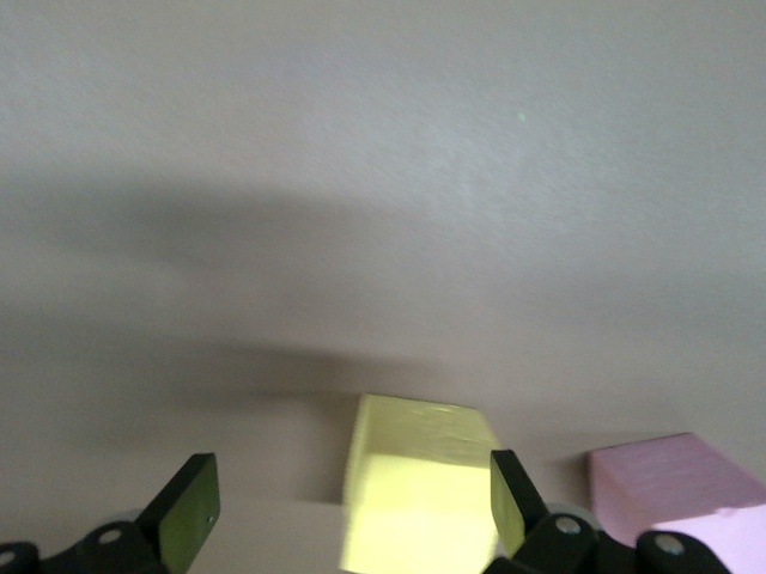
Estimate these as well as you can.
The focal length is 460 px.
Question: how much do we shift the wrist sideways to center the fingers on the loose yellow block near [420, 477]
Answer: 0.025 m to the right

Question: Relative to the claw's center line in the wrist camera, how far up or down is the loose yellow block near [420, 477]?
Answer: 0.018 m down

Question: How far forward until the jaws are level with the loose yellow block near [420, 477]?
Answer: approximately 0.019 m

